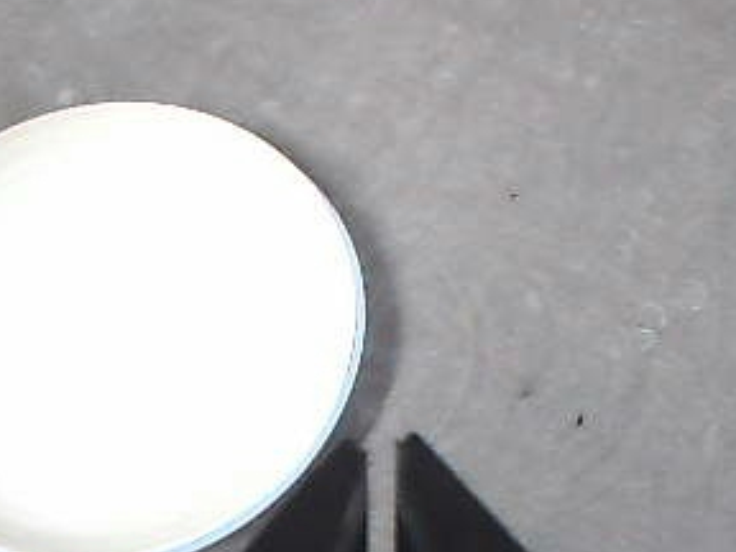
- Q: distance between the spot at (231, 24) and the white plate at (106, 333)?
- ~176 mm.
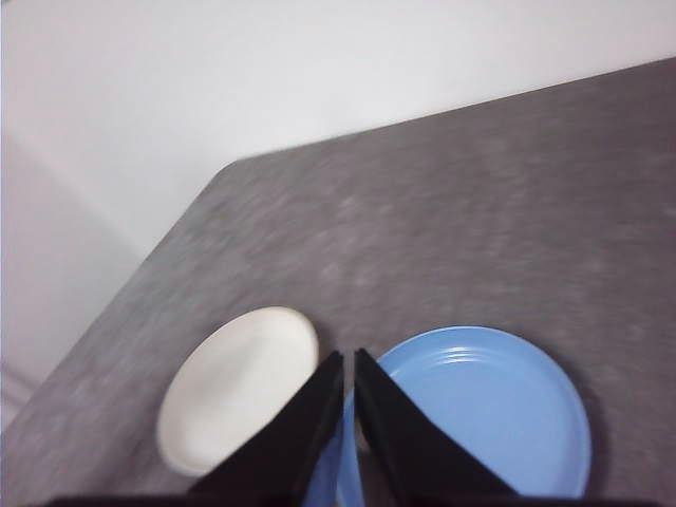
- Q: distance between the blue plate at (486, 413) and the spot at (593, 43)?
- ~509 mm.
